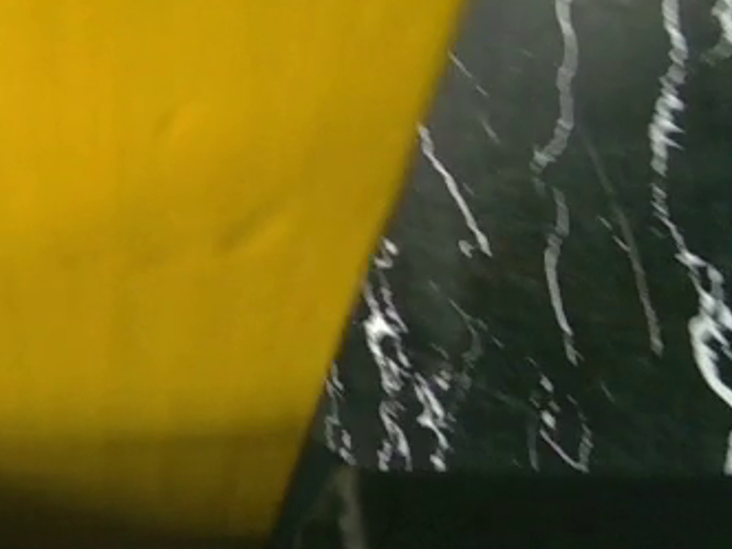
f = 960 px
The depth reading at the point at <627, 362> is 28 centimetres.
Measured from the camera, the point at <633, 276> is 26 centimetres away.
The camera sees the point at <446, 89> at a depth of 28 centimetres.
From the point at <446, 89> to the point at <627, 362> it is 9 centimetres.
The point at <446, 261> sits 31 centimetres from the camera.
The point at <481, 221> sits 29 centimetres from the camera.
